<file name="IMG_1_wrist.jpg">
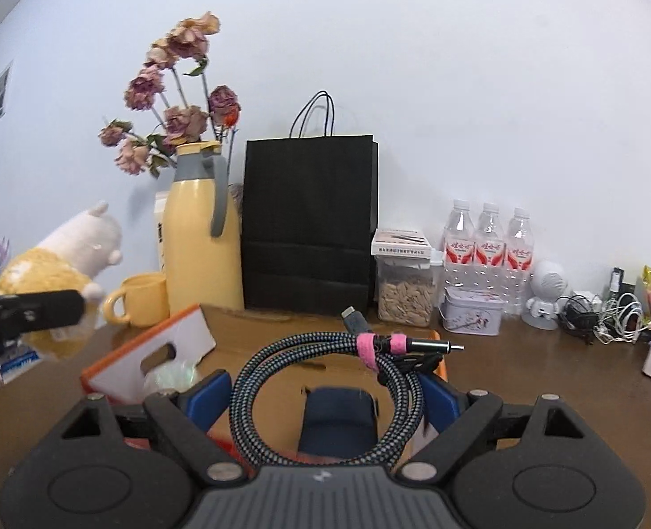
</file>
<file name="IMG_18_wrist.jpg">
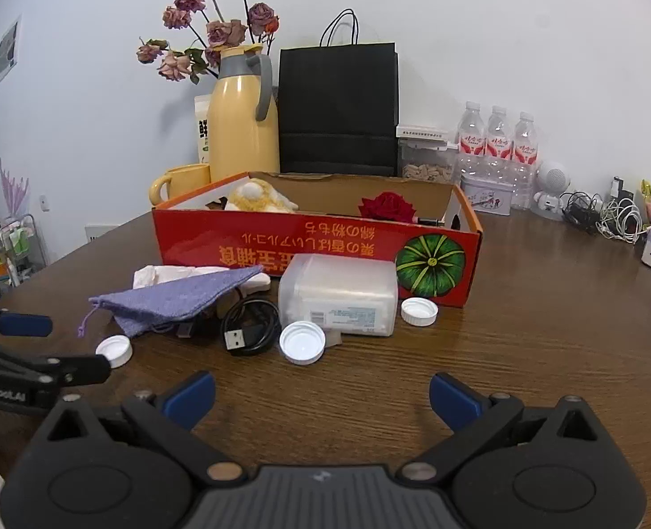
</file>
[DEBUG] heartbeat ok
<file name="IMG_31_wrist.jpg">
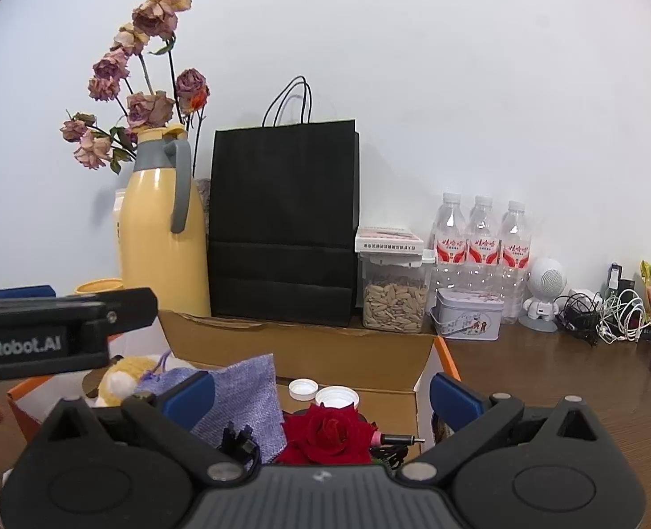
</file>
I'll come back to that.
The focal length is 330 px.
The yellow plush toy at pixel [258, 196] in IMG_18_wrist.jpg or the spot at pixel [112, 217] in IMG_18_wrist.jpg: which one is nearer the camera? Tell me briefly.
The yellow plush toy at pixel [258, 196] in IMG_18_wrist.jpg.

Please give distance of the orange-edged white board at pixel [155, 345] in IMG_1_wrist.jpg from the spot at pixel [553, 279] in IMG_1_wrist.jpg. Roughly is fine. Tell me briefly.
Around 672mm.

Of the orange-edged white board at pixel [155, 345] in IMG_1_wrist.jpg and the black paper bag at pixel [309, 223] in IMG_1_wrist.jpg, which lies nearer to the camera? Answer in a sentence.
It looks like the orange-edged white board is nearer.

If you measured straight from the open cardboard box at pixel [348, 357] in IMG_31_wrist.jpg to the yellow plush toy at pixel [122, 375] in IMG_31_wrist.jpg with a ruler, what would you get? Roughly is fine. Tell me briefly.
About 217mm apart.

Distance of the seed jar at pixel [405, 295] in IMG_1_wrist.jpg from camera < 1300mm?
Yep

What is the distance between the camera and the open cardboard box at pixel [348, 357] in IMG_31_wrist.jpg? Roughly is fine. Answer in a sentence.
The depth is 327mm.

